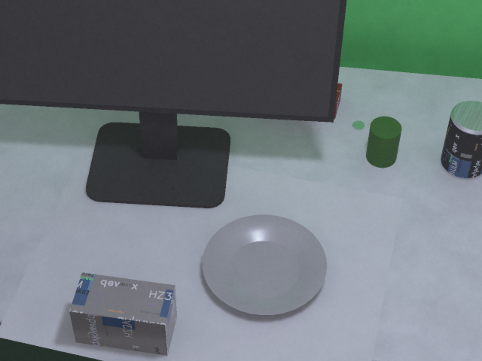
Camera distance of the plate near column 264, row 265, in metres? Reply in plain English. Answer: The plate near column 264, row 265 sits about 1.5 m away.
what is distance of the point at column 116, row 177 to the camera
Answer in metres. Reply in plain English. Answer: The depth is 1.6 m.
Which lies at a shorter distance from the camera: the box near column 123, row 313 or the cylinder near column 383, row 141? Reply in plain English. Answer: It's the box.
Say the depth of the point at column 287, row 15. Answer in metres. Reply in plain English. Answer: Roughly 1.4 m from the viewpoint.
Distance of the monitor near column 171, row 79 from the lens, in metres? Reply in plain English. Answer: 1.5 m, roughly.
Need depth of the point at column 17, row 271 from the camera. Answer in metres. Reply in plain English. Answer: Somewhere near 1.5 m.
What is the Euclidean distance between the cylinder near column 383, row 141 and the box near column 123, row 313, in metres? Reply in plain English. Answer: Somewhere around 0.5 m.
